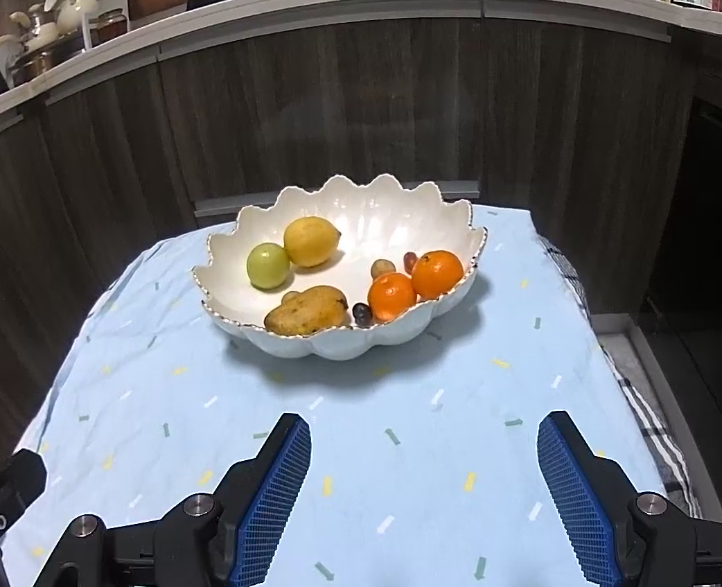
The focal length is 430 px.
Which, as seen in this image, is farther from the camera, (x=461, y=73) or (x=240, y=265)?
(x=461, y=73)

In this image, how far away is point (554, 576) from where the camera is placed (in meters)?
0.192

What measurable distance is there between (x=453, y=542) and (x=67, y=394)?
15.33 inches

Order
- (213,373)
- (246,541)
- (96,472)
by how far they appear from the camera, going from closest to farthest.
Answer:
1. (246,541)
2. (96,472)
3. (213,373)

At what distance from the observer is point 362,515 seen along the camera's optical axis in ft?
0.827

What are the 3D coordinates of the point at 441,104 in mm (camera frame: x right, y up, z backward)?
(129, 326, -677)

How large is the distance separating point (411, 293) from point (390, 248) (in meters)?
0.124

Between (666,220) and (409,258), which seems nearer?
(409,258)

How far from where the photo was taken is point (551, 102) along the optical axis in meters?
0.643

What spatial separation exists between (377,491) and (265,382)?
143 mm

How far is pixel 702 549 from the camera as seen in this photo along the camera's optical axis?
5.1cm

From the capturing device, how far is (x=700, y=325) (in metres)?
0.600

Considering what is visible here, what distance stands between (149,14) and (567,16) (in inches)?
47.37

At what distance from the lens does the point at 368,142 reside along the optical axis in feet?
2.413

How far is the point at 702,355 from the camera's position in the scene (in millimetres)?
595

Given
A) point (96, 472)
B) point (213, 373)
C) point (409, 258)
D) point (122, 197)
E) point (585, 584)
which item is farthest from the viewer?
point (122, 197)

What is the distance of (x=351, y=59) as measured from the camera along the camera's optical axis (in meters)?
0.646

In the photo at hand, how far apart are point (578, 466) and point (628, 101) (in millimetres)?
784

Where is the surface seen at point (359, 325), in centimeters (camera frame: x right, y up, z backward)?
(-0.1, -2.9, -39.1)

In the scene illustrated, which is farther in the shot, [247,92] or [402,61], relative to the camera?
[247,92]

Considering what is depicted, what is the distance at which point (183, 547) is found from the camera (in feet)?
0.212

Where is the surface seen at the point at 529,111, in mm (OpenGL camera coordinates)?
(284, 324, -661)

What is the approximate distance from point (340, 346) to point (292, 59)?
563 millimetres
